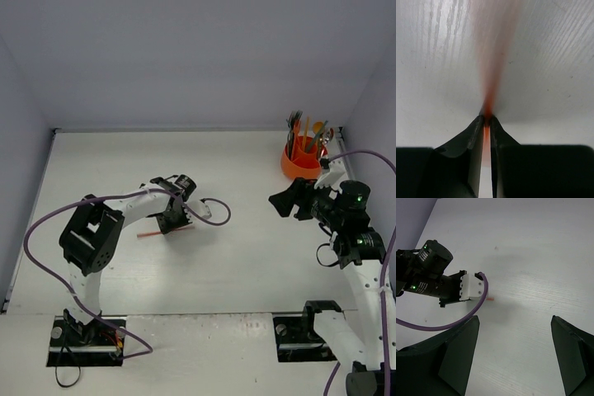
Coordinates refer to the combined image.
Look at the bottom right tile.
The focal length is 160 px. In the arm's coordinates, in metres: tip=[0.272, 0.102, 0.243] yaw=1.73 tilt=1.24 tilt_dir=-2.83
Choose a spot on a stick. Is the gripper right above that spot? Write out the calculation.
Stick: pixel (491, 298)
Going straight down, the gripper lands at: (562, 340)
Offset right in the picture ~ -0.190 m
Offset up in the picture ~ 0.126 m
Picture right, in the arm's axes = (cos(yaw), sin(yaw)) = (cos(1.73), sin(1.73)) = (-0.159, 0.987)
Picture up, in the arm's axes = (-sin(yaw), cos(yaw)) = (-0.987, -0.159)
Move = offset right * picture right + offset up * picture up = -0.190 * (-0.159, 0.987) + 0.126 * (-0.987, -0.159) = (-0.094, -0.208) m
Goal = tip + move = (0.272, 0.102) + (-0.094, -0.208) = (0.178, -0.106) m
Distance to move = sqrt((-0.094)**2 + (-0.208)**2) = 0.228 m
Lined up (within 0.02 m)? 0.228 >= 0.02, so no
